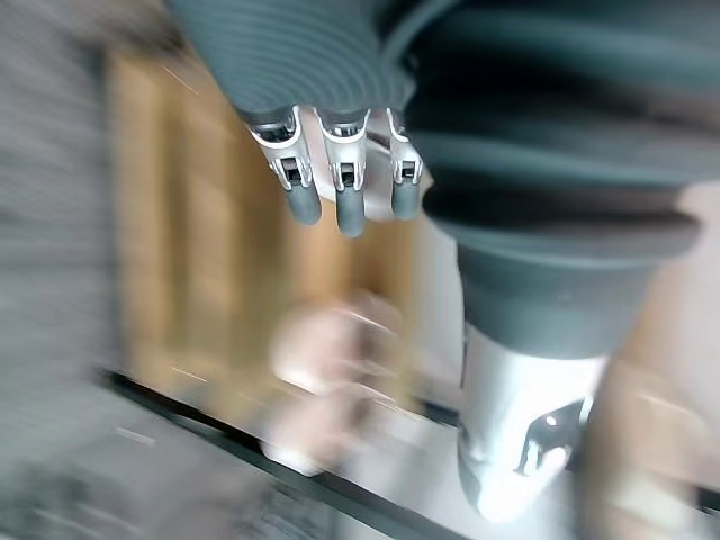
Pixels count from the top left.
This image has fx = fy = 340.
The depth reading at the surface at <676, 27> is 0.039 metres.
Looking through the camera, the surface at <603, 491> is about 0.333 metres away.
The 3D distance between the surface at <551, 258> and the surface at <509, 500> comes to 0.075 metres.
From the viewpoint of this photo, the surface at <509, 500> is 0.094 metres away.
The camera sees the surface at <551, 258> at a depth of 0.056 metres.
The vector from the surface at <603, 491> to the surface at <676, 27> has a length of 0.419 metres.
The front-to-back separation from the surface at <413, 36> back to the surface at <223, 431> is 0.450 metres.
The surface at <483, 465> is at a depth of 0.092 metres.
